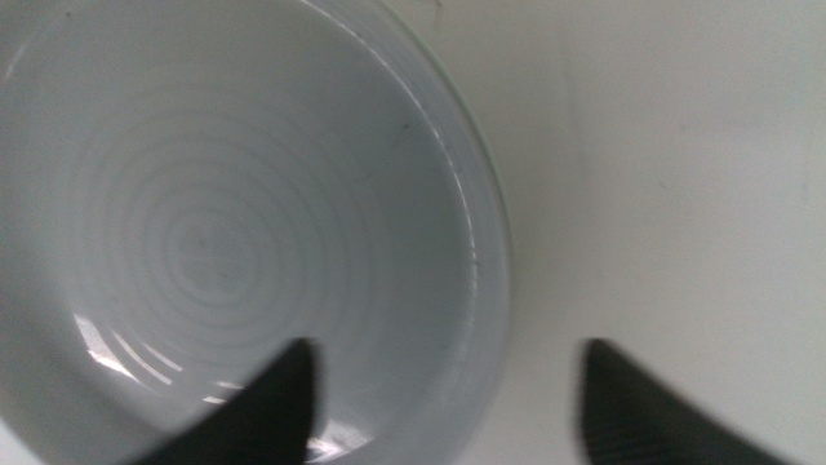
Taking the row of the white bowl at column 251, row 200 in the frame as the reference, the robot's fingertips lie below it.
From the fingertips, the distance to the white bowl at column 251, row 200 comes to 4 inches.
